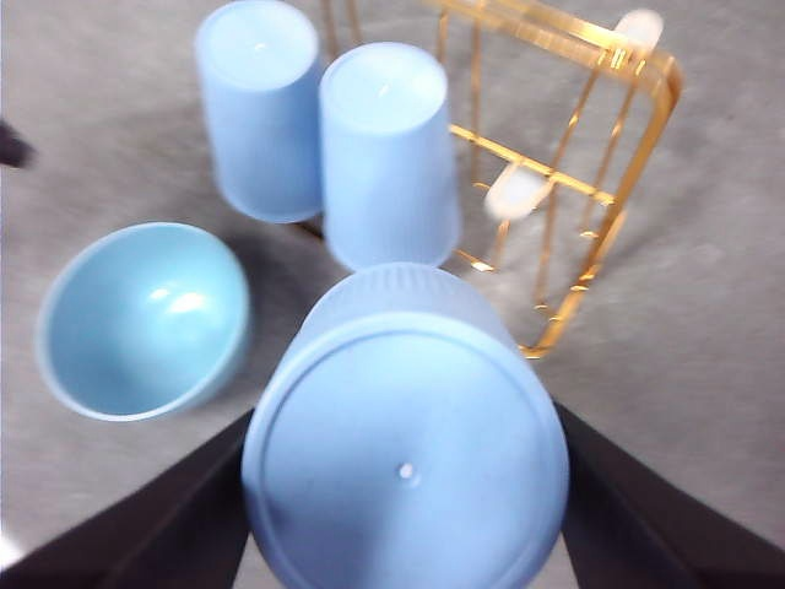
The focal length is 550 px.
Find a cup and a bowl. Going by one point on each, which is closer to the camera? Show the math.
Cup: pixel (388, 158), depth ≈ 24.7 cm
Bowl: pixel (142, 322), depth ≈ 36.1 cm
Depths: 24.7 < 36.1
Closer to the camera: cup
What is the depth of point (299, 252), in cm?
38.6
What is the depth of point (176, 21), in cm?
48.9
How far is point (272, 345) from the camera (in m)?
0.36
